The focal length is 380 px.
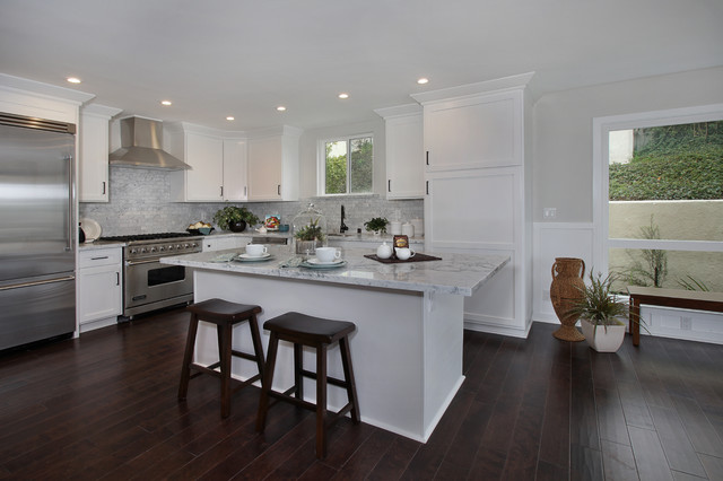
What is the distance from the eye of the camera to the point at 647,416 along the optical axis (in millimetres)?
2219

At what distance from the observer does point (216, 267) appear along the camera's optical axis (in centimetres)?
225

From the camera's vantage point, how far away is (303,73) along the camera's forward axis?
333cm

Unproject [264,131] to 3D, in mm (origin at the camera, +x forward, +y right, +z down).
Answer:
(5488, -1391, -1570)

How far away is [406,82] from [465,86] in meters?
0.58

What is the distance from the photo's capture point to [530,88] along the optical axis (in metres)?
3.64

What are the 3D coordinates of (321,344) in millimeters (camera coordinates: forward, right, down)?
(1865, -196, 511)

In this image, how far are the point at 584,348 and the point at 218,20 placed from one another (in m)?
3.79

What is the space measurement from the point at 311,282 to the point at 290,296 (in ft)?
0.62

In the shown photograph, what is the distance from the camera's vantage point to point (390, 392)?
6.80 feet

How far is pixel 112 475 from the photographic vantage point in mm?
1736

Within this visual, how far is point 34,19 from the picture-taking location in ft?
7.75

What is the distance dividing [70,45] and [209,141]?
106 inches

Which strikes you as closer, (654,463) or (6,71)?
(654,463)

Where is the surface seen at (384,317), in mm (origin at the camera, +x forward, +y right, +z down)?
(2068, 126, 420)

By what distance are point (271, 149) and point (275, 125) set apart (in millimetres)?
344

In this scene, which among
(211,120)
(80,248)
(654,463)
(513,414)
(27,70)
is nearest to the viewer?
(654,463)

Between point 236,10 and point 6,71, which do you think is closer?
point 236,10

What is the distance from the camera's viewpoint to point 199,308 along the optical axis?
91.7 inches

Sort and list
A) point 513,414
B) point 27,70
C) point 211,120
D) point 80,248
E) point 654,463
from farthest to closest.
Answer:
point 211,120
point 80,248
point 27,70
point 513,414
point 654,463

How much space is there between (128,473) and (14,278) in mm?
2489

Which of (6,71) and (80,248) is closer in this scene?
(6,71)

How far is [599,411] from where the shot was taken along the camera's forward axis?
2.28m
